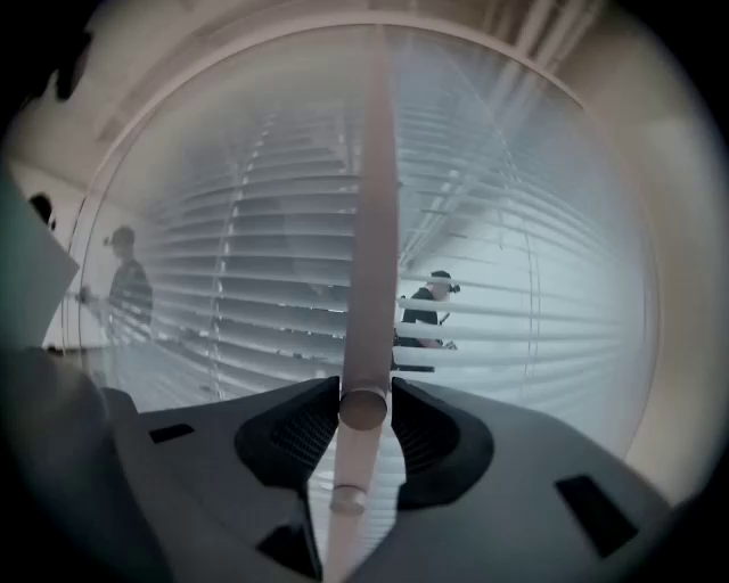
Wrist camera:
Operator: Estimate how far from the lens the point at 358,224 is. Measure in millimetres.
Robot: 121 mm
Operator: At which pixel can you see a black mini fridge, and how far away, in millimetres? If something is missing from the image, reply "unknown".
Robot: unknown
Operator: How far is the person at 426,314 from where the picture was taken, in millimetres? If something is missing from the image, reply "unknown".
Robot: 139 mm
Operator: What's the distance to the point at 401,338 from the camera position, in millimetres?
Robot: 137 mm
